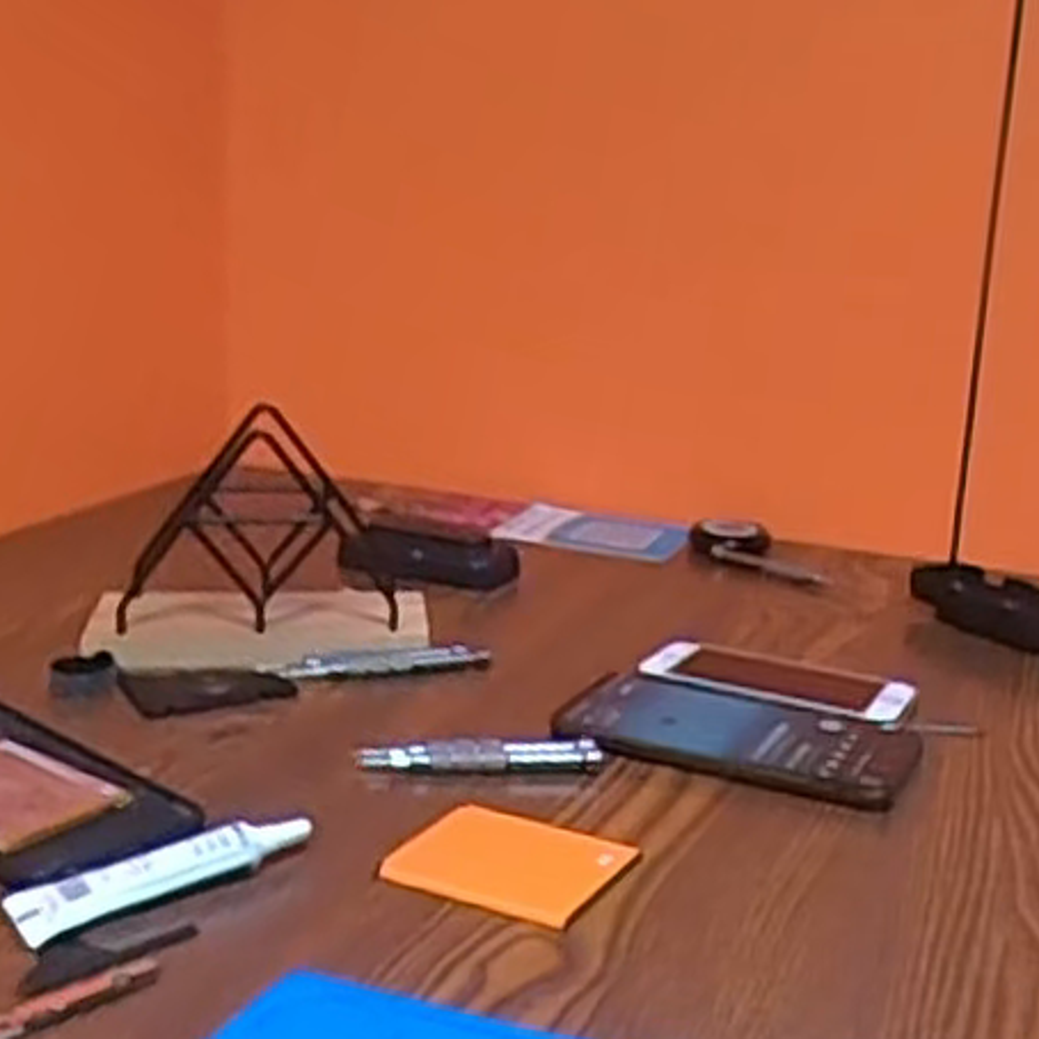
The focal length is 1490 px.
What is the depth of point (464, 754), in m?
0.65
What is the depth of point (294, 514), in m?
0.73
